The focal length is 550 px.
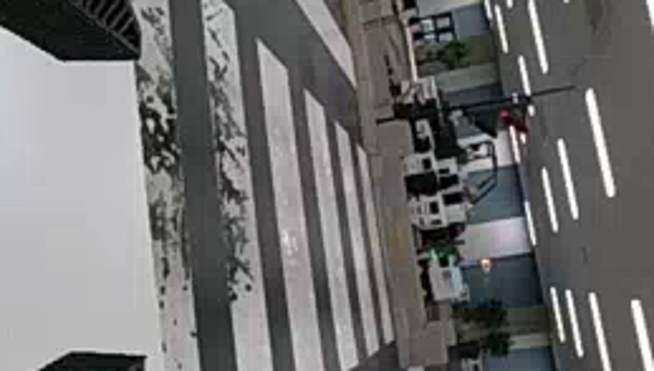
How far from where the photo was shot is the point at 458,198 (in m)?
9.774

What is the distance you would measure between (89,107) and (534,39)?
935.9cm

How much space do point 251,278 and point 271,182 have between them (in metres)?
0.729

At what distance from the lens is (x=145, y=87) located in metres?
2.148

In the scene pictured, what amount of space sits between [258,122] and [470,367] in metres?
12.227

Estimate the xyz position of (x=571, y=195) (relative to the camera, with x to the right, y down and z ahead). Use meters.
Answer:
(3.679, 0.154, 8.087)

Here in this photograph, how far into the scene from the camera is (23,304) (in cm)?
46.8

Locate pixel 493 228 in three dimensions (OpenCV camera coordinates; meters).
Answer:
(4.293, 1.112, 13.941)

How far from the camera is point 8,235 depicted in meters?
0.468

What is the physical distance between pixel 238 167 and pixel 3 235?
240.3cm

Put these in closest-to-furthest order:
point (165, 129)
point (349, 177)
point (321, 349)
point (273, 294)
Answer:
point (165, 129)
point (273, 294)
point (321, 349)
point (349, 177)

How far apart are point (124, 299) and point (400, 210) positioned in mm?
6752

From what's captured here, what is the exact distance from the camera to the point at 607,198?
6.228 meters

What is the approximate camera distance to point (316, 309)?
366.9 cm

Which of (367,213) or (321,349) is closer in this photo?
(321,349)

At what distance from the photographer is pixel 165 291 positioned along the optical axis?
2.008 meters

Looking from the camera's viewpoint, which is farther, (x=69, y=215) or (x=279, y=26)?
(x=279, y=26)

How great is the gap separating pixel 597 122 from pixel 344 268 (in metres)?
3.496

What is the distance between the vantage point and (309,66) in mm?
4647

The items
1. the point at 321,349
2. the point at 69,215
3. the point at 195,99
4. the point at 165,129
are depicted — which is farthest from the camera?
the point at 321,349

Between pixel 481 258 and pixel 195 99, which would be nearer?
pixel 195 99

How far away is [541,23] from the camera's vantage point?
8.275 meters

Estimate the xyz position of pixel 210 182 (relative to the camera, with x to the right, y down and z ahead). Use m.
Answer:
(-0.528, -0.010, 2.531)
